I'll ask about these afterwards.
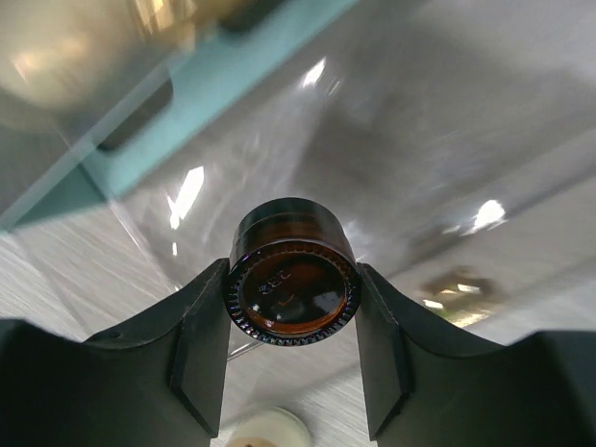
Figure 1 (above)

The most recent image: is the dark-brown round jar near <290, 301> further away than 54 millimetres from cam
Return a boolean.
true
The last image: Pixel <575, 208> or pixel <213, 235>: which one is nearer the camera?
pixel <575, 208>
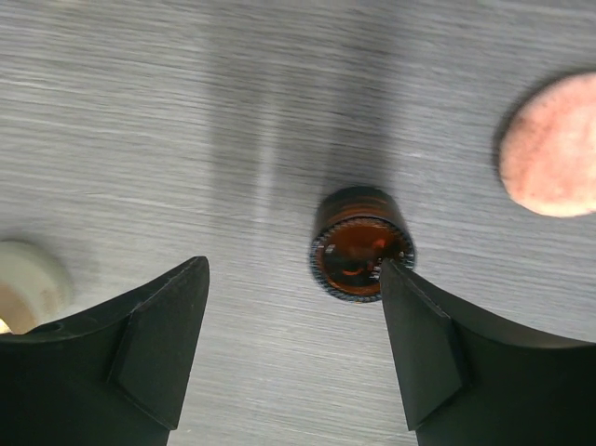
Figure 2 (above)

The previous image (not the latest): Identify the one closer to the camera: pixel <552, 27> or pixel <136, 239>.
pixel <552, 27>
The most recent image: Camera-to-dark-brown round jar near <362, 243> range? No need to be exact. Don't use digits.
one hundred fifty millimetres
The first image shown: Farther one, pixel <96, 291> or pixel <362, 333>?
pixel <96, 291>
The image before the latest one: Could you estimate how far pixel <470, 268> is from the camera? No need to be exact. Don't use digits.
two hundred three millimetres
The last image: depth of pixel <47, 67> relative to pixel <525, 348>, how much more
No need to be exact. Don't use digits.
one hundred six millimetres
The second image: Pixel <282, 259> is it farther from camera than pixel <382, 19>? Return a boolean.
true
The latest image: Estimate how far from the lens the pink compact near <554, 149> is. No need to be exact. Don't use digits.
one hundred forty-three millimetres
